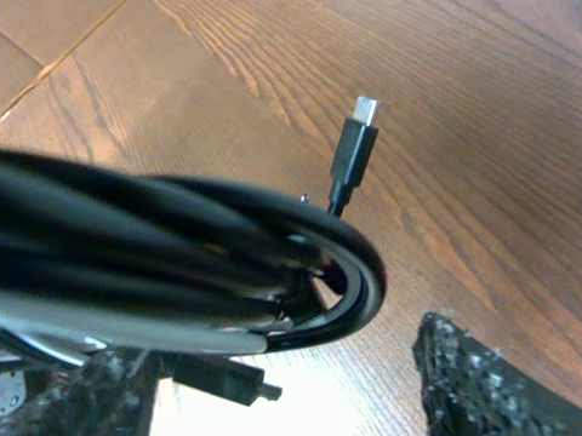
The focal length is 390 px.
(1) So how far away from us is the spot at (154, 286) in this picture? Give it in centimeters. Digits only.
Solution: 7.5
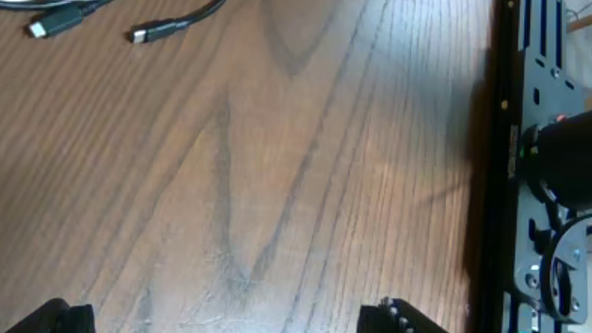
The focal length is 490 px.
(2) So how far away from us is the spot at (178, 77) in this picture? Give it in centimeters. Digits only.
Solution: 26.2
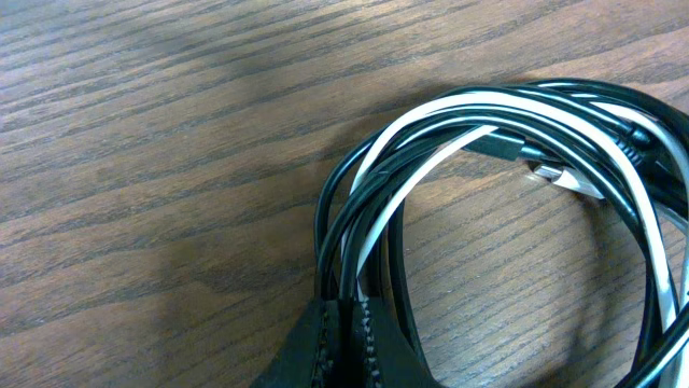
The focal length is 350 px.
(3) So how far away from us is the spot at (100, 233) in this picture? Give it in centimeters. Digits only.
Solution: 11.2
